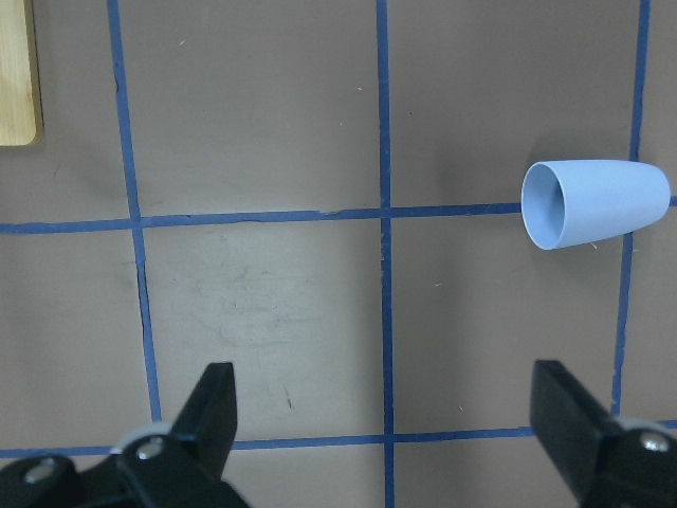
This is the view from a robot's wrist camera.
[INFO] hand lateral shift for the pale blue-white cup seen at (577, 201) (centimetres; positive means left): -17.0
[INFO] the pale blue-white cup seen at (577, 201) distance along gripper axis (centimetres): 25.9
